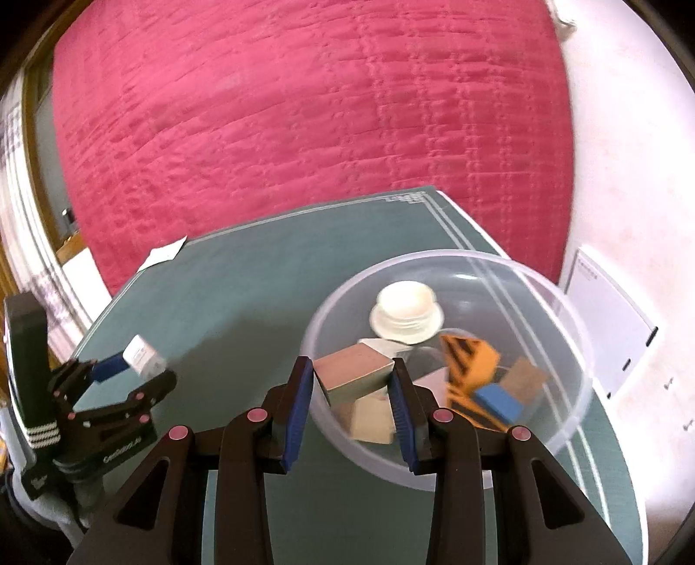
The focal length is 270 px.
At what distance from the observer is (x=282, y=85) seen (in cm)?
45.2

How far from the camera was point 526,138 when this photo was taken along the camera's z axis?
0.493m

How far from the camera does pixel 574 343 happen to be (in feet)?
0.487

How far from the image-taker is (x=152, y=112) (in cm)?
44.3

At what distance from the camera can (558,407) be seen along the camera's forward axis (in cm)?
13.6

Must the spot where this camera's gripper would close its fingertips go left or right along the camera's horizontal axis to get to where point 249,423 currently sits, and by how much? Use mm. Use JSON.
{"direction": "left", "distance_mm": 31}

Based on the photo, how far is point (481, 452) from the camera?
62 mm

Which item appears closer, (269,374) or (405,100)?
(269,374)

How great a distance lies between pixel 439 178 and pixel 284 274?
454 millimetres

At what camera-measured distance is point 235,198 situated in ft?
1.979

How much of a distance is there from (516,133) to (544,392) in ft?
2.148

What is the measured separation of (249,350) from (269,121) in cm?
52.3

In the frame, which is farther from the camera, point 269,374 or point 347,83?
point 347,83

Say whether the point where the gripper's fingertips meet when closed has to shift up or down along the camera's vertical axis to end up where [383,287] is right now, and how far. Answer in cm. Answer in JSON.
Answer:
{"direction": "up", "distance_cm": 4.4}

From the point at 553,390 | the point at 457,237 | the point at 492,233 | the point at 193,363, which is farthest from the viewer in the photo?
the point at 492,233

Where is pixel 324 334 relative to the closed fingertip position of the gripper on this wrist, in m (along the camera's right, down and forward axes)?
(-0.020, -0.005, 0.082)

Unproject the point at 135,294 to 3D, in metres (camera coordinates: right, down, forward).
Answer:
(-0.459, -0.001, 0.445)

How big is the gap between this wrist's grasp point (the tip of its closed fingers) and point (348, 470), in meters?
0.078

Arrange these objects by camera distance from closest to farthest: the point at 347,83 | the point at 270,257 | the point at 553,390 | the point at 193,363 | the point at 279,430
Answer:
1. the point at 279,430
2. the point at 553,390
3. the point at 193,363
4. the point at 270,257
5. the point at 347,83

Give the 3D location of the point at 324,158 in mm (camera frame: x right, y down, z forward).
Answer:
(-56, -314, 562)

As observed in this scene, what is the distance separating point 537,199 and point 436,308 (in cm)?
63.6

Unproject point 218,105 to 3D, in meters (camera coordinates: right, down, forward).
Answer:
(-0.309, -0.450, 0.465)

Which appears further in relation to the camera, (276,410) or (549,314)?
(549,314)

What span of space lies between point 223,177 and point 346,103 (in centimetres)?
34.6

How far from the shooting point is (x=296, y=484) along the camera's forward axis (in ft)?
0.466

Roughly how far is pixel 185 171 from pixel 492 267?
2.340 feet

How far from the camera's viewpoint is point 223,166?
21.92 inches
